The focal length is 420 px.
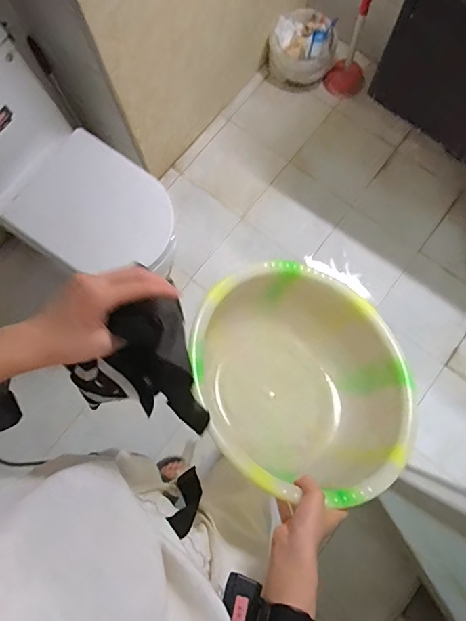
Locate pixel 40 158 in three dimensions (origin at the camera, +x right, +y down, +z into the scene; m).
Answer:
(-0.543, -0.428, 1.177)

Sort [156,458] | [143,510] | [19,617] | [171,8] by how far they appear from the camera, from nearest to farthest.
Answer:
1. [19,617]
2. [143,510]
3. [171,8]
4. [156,458]

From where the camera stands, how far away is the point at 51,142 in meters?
1.172

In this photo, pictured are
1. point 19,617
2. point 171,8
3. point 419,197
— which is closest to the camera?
point 19,617

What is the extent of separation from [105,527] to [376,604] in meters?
1.322

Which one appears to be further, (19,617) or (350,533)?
(350,533)

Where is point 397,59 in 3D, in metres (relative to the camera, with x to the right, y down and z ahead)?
(0.444, -0.678, 1.100)

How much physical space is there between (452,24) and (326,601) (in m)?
1.681

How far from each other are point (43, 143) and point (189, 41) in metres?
0.519

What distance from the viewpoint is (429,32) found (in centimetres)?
100.1

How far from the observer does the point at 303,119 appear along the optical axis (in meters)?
1.612

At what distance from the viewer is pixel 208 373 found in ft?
2.388

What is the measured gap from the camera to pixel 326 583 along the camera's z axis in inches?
54.07

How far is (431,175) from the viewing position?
1.533 meters

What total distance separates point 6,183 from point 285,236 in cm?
92.1

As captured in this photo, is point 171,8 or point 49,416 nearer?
point 171,8

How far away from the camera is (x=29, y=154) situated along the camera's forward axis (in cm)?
116.3

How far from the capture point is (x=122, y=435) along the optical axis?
1.460 meters

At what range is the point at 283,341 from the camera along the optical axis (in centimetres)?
75.5

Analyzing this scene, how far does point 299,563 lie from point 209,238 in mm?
1234

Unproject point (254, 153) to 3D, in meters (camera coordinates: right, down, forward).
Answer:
(0.084, -0.613, 1.608)

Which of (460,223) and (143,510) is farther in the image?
(460,223)

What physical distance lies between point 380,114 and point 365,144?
13.9 centimetres
